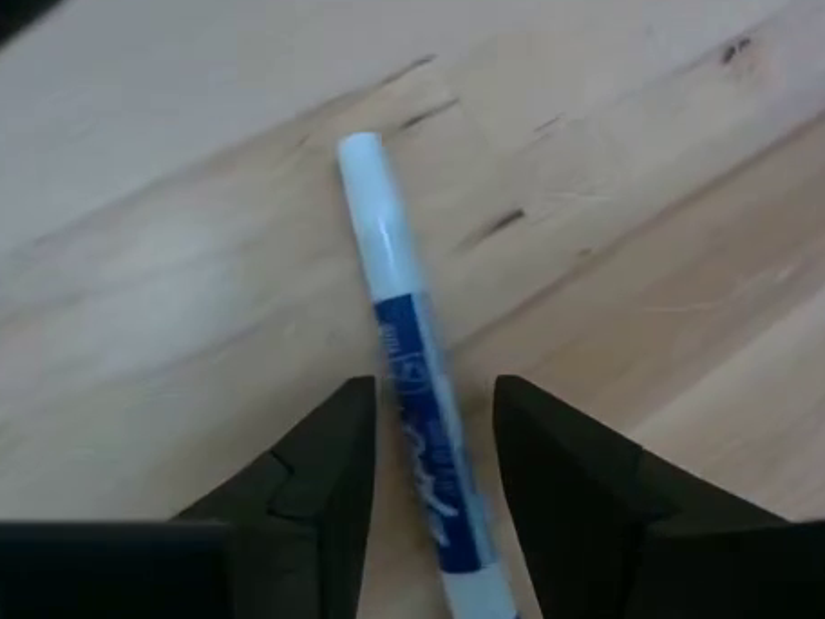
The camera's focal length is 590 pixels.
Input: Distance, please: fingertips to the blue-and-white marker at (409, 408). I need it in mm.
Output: 16 millimetres.
